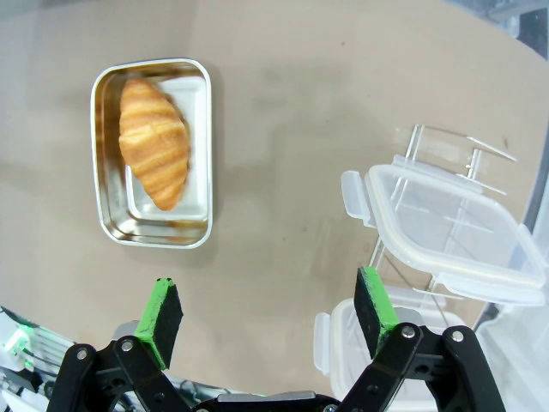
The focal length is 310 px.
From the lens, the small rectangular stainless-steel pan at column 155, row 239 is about 35 centimetres away.
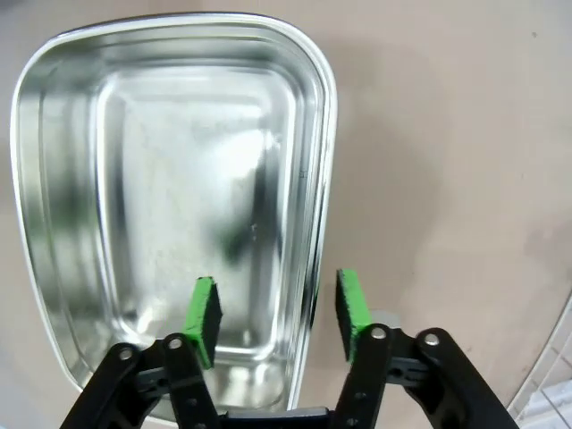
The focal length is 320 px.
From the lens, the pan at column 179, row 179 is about 15 centimetres away.
